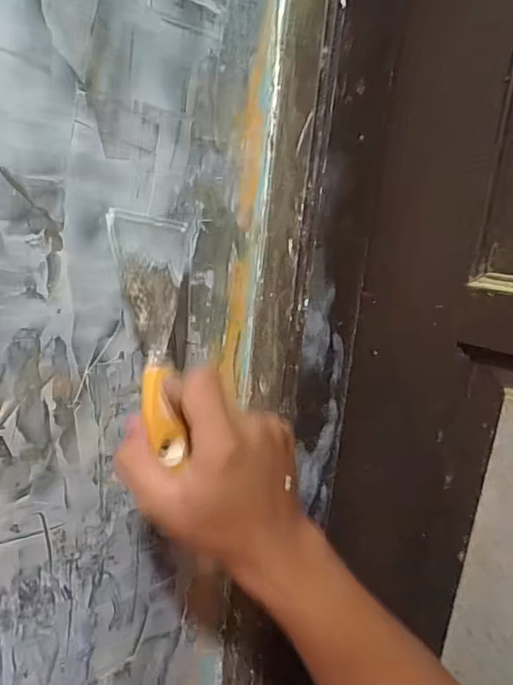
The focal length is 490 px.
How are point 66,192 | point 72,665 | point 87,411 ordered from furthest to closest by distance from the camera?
1. point 72,665
2. point 87,411
3. point 66,192

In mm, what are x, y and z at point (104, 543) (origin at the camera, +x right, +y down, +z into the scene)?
(-118, 157, 383)

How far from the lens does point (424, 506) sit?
43.2 centimetres

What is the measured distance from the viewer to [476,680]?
0.403 metres

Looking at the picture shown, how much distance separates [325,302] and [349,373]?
0.083 meters

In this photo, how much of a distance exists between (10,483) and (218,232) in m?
0.232

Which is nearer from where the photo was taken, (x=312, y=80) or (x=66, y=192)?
(x=66, y=192)

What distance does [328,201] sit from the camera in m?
0.386

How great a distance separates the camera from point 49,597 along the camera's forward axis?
1.183ft

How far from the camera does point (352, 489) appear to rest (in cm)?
48.6

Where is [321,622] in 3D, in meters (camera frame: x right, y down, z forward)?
(0.038, 0.165, 0.289)

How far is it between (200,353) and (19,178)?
0.601ft

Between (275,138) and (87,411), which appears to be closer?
(87,411)

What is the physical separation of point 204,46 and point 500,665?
521 millimetres

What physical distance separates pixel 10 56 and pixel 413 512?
0.449 m

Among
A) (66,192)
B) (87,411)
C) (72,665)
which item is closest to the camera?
(66,192)

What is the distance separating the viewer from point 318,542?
303mm

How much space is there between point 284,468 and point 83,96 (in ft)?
0.851

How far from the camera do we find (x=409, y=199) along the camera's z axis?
0.429m

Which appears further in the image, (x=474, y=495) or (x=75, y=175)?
(x=474, y=495)

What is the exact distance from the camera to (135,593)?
0.415 metres

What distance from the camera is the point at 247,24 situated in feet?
1.189

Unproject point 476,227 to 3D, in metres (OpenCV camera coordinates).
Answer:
(0.169, -0.088, 0.376)
